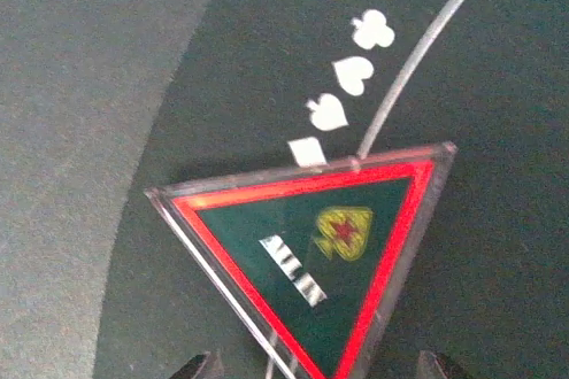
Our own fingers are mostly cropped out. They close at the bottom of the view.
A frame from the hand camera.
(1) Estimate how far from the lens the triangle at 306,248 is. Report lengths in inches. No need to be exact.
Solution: around 4 in
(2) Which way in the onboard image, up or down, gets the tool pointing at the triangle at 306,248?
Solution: up
